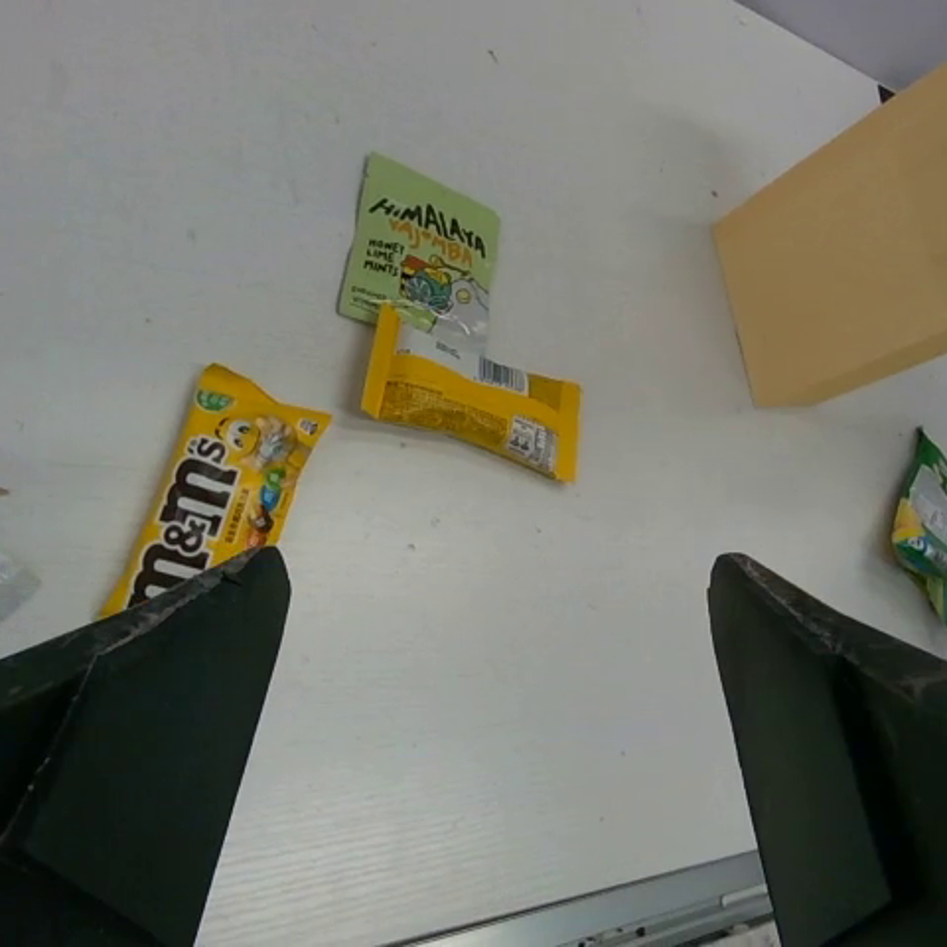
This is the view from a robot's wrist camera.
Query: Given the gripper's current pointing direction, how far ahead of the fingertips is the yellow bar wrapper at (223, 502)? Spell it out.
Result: One hundred thirty-one millimetres.
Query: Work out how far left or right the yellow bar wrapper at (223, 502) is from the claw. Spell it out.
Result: Left: one hundred thirty millimetres.
